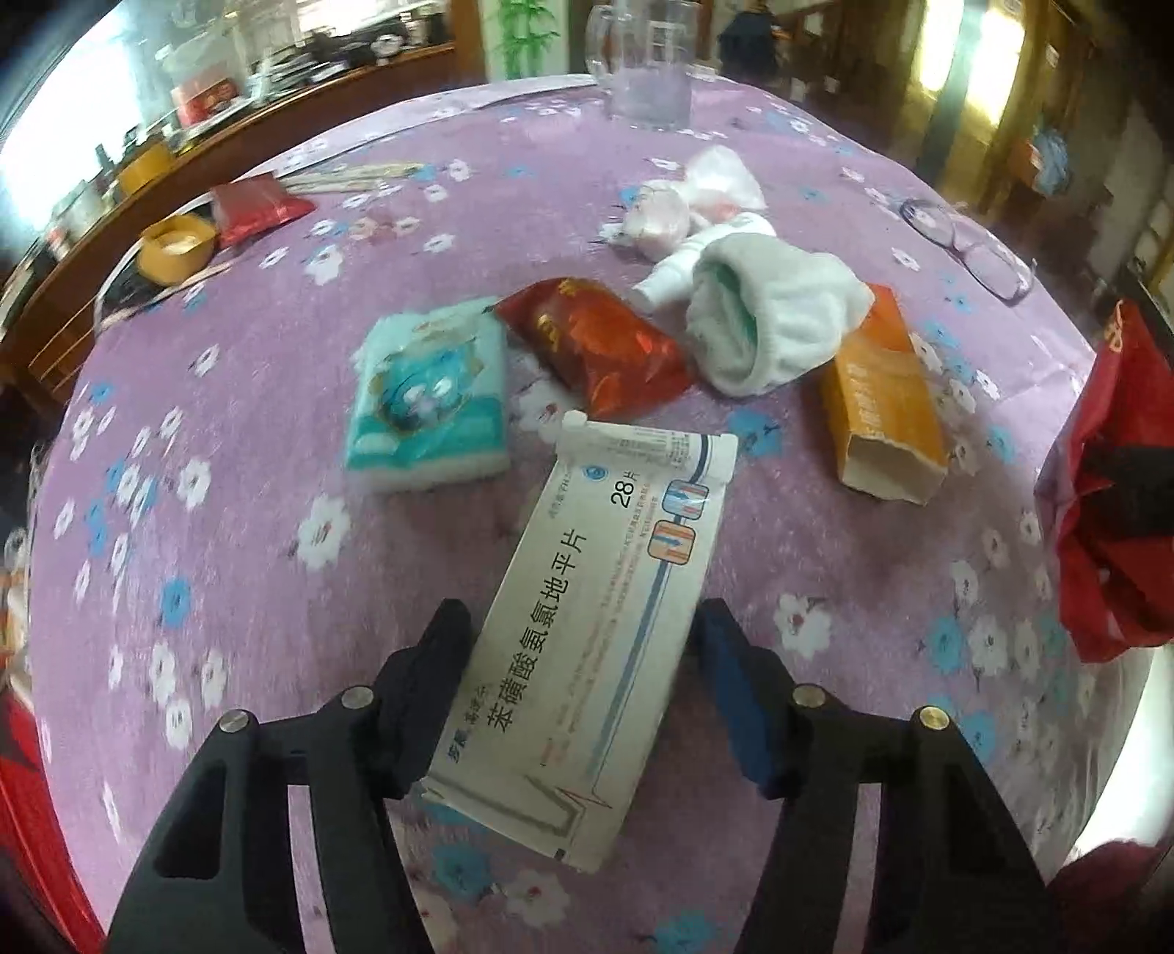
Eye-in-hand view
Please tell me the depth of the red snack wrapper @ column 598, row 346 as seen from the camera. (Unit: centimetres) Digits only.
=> 13.6
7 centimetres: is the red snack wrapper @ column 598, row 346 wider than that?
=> no
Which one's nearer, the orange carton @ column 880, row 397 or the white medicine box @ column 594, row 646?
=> white medicine box
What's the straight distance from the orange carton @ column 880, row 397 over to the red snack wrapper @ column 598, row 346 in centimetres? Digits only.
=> 10.2
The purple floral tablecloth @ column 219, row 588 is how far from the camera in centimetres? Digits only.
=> 12.7
